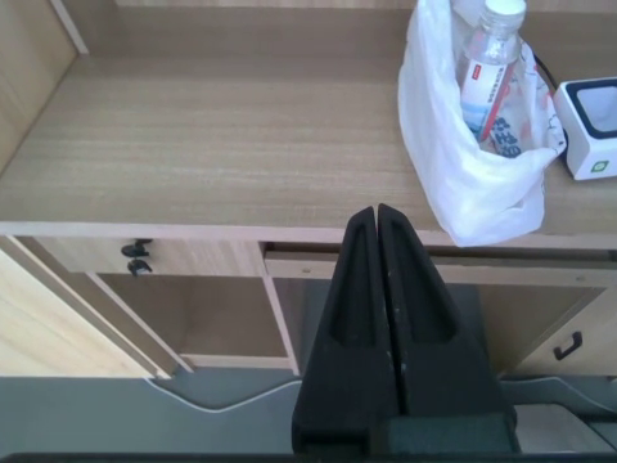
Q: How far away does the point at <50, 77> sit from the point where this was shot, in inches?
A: roughly 24.8 in
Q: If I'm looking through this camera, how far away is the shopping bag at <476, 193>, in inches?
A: roughly 15.2 in
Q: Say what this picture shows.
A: A black gripper points toward a light wood-grain desk that has a white plastic bag with a bottle in it and a small white device on top.
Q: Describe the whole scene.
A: A wood-grain desk is seen from above, with a white plastic bag holding a clear, white-capped bottle near its right side and a white device with a dark-framed screen beside it. Below the desktop are a drawer front with dark fittings, an open compartment and a cabinet front with a dark handle, and a pale cable runs along the grey floor. The two black fingers of a gripper reach up from the bottom of the view.
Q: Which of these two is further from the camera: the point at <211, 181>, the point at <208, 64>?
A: the point at <208, 64>
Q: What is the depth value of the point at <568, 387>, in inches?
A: roughly 40.0 in
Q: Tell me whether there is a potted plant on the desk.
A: No, there is no potted plant on the desk.
